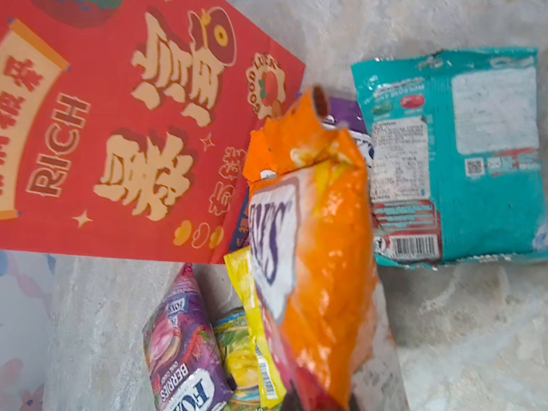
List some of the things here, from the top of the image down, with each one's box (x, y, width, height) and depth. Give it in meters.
1. purple candy bag: [322, 96, 51, 78], 0.348 m
2. yellow candy bag: [224, 247, 62, 161], 0.323 m

